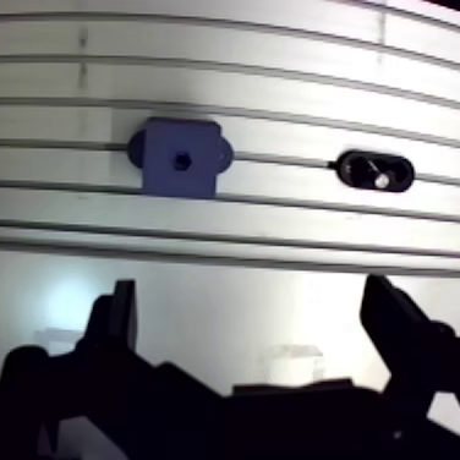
Estimate the distance from the camera to the slotted aluminium table at [264, 109]. Use cm. Just the number. 51
What is the distance between the blue block at [197, 171] and the slotted aluminium table at [264, 109], measured point to point? Use cm. Just the number. 12
Do you know how wide the blue block at [197, 171] is? Use cm. Just the number. 8
How far away from the viewer does the black oval holder at [351, 169] sit? Use cm. Just the number. 52
Work out how far the blue block at [197, 171] is from the camera's viewpoint. Use cm. Just the number. 46
What's the overall length of the blue block at [197, 171]? Use cm. Just the number. 12
